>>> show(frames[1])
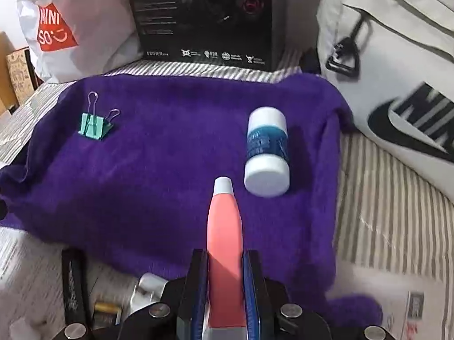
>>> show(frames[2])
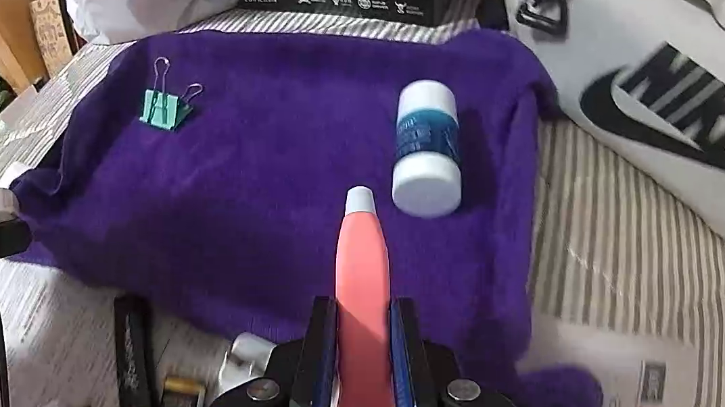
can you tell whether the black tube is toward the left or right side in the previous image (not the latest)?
Left.

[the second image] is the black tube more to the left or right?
Left.

